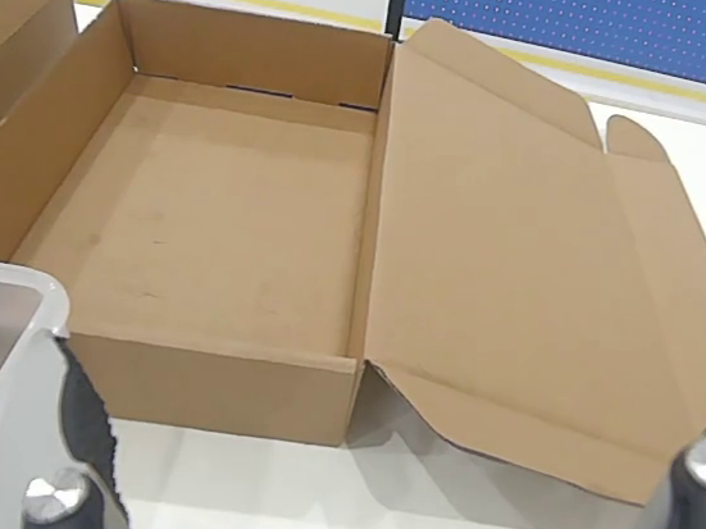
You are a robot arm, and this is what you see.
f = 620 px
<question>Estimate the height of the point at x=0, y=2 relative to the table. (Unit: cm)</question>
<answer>4.9 cm</answer>
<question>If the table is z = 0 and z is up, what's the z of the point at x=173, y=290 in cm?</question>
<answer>0.0 cm</answer>
